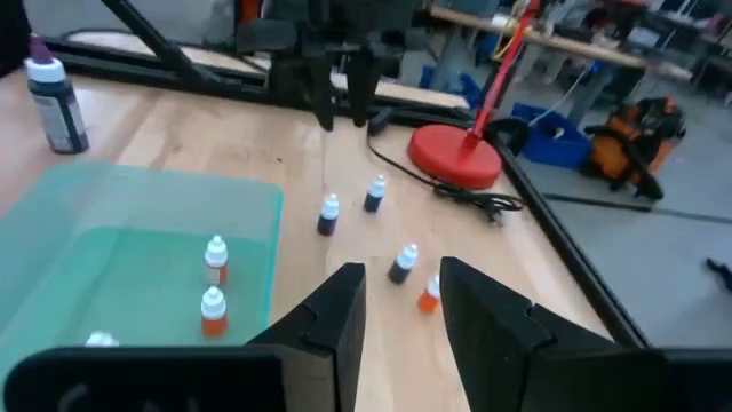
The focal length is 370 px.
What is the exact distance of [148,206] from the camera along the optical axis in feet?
1.063

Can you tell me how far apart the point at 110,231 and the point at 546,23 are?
2.549 meters

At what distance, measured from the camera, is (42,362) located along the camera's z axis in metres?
0.034

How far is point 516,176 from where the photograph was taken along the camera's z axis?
1.843 feet

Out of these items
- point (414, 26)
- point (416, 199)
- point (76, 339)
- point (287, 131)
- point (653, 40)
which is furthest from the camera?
point (653, 40)

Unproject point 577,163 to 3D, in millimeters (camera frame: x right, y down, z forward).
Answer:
(1435, -309, 2518)

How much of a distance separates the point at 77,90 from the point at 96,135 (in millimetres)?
120

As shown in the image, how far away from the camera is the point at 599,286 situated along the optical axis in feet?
1.348

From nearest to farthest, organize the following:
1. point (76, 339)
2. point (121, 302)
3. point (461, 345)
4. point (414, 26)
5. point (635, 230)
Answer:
point (461, 345) → point (76, 339) → point (121, 302) → point (414, 26) → point (635, 230)

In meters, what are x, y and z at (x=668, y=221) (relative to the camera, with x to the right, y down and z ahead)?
(1.881, 0.082, 2.286)

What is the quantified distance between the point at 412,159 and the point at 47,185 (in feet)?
1.357

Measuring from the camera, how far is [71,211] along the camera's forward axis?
30.4 centimetres

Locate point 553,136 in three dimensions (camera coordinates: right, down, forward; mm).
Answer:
(1285, -495, 2549)

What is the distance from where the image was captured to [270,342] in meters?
0.059

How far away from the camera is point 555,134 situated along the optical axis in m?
2.583

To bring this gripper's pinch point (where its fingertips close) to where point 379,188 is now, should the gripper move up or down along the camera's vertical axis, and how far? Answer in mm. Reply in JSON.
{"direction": "up", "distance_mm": 42}

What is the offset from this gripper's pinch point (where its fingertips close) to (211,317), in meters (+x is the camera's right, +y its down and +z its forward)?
(-0.125, 0.061, 0.160)

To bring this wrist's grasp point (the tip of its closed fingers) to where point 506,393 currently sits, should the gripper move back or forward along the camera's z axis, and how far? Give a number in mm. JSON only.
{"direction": "back", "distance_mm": 43}

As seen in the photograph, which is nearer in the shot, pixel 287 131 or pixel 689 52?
pixel 287 131

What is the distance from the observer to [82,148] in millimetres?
404

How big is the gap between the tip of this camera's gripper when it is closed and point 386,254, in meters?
0.290

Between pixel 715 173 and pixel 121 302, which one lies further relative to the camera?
pixel 715 173

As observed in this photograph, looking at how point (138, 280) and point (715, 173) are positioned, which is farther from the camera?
point (715, 173)

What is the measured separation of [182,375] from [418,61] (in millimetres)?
3279

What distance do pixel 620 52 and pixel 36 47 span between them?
2.817 metres

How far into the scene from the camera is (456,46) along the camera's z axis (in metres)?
2.228

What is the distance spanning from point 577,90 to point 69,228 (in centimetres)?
363.8
